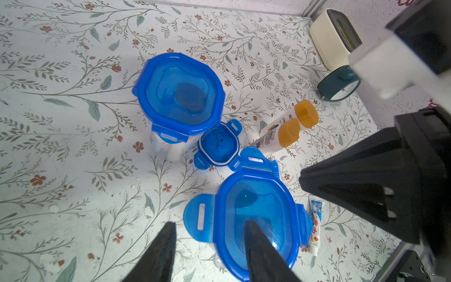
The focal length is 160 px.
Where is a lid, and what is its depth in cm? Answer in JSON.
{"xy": [177, 90], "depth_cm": 16.0}
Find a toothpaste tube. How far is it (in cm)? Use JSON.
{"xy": [317, 203], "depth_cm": 32.3}
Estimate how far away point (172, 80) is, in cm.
16.0
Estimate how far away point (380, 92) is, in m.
0.098
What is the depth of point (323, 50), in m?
0.522
